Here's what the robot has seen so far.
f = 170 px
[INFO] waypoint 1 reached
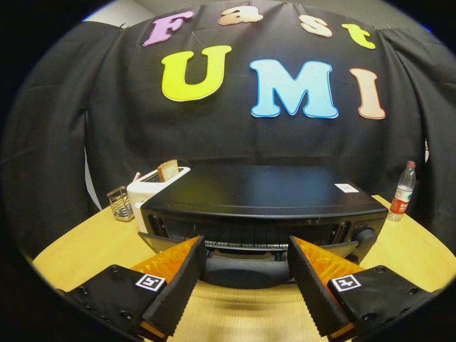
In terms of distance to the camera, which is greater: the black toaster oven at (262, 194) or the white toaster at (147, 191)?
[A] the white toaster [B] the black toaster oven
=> A
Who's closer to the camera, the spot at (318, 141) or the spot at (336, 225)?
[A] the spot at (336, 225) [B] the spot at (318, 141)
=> A
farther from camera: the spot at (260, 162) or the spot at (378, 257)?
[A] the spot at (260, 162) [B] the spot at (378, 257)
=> A
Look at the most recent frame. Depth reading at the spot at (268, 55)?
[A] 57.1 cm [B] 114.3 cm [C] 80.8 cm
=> A
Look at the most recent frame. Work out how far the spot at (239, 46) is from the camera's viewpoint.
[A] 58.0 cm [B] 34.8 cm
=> A
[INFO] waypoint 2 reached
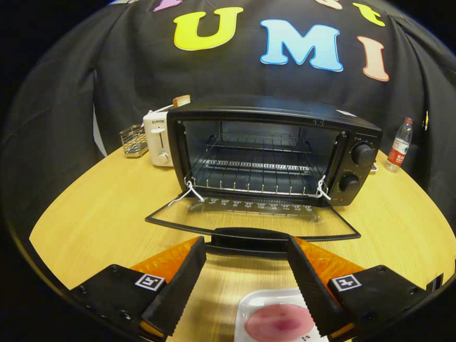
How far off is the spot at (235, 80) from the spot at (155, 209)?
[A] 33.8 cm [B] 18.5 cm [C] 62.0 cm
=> C
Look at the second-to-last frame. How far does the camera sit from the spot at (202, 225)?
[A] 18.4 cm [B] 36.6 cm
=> A
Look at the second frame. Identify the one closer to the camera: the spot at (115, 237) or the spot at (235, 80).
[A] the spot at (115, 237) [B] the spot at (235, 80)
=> A
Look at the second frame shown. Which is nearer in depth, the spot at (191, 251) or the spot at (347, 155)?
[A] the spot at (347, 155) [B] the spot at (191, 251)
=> B
